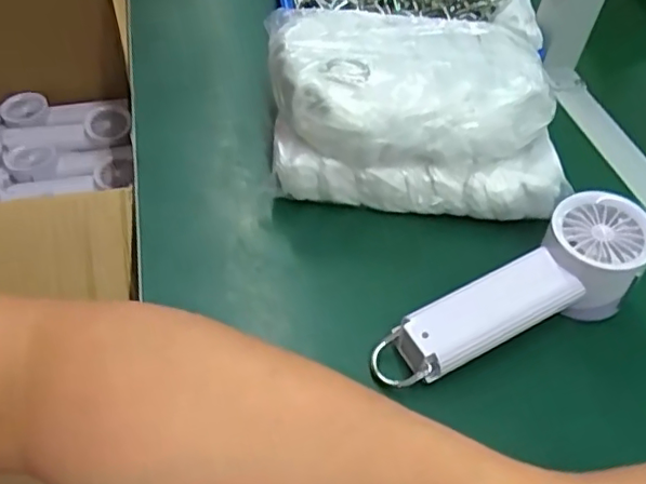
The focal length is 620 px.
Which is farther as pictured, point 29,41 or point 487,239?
point 29,41

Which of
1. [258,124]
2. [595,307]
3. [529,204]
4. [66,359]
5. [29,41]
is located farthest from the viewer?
[29,41]

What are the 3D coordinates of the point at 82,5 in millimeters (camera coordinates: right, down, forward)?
(-306, -301, 785)

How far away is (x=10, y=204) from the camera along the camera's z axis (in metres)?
0.471

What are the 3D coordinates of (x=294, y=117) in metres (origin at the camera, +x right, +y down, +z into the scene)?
(-0.020, -0.088, 0.436)

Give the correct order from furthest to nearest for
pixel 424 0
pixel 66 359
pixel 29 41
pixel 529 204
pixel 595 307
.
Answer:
pixel 29 41
pixel 424 0
pixel 529 204
pixel 595 307
pixel 66 359

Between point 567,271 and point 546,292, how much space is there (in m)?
0.021

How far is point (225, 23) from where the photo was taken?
2.835ft

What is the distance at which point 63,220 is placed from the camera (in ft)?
1.597

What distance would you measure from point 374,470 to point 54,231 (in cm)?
34.6

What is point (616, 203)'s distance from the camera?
1.301 feet

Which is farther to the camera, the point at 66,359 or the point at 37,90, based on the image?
the point at 37,90

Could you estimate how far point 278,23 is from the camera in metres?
0.506

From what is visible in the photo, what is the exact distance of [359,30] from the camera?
1.605 ft

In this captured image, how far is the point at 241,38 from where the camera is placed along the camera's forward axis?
0.866 m

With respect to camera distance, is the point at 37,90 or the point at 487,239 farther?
the point at 37,90

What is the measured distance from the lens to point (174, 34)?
850 mm

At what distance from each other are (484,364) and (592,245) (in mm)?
100

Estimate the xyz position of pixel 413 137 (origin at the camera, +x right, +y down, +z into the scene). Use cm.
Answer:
(6.2, -7.1, 42.2)

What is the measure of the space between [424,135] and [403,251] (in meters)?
0.100

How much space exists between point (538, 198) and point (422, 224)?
8.6 cm

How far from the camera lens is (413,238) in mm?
479

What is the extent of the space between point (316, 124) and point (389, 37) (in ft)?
0.402
